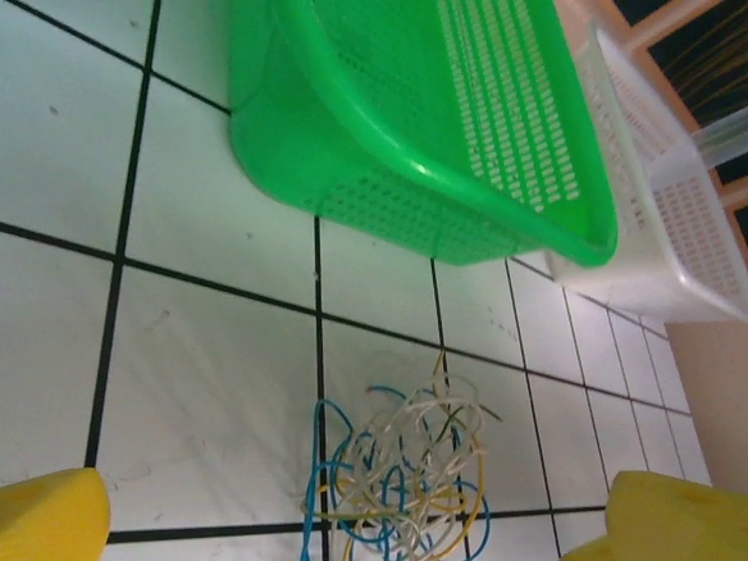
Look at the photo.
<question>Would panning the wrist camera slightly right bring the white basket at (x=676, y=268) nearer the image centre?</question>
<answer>Yes.</answer>
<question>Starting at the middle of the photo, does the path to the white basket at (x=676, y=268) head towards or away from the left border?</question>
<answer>Away from.</answer>
